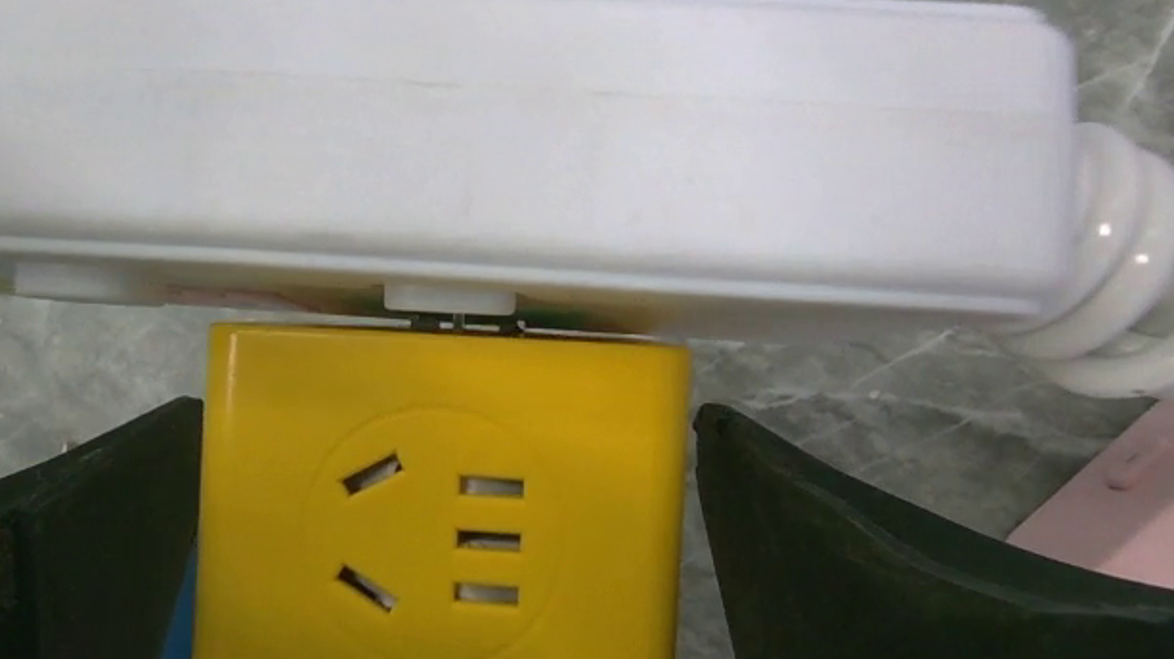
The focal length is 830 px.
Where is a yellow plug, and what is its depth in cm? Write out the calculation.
Pixel: (442, 587)
Endpoints: (201, 548), (675, 568)
Size in pixels = sqrt((675 - 201)^2 + (568 - 548)^2) = 474 px
Physical size ≈ 5.3 cm
Depth = focal length * physical size / size in pixels = 830 * 5.3 / 474 = 9.3 cm
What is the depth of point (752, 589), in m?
0.12
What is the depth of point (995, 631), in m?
0.06
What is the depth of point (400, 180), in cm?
7.8
